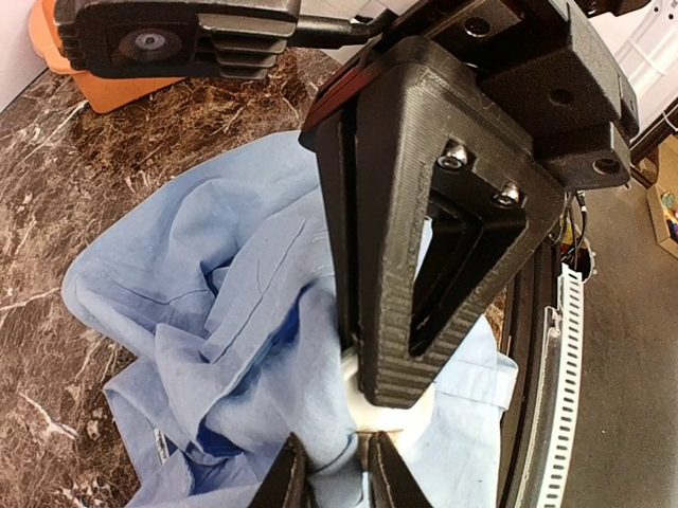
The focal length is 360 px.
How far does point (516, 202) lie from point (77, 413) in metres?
0.33

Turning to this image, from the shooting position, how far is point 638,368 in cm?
35.9

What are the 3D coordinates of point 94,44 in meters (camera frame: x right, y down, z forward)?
(-0.053, -0.047, 0.060)

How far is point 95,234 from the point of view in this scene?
304 millimetres

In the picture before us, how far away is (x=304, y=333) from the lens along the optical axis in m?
0.10

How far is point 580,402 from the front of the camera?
0.32 m

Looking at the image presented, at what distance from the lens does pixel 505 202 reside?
3.45 inches

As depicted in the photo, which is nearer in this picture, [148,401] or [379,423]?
[379,423]

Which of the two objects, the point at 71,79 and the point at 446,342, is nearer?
the point at 446,342

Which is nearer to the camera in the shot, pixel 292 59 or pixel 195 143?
pixel 195 143

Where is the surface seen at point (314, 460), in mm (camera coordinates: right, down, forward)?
(-4, 53, 83)

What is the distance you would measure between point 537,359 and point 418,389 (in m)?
0.33

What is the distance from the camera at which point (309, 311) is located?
102 millimetres

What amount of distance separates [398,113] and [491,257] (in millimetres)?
48

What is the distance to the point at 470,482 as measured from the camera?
0.808 ft

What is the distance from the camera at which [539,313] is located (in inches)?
14.29

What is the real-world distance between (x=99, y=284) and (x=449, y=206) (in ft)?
0.84
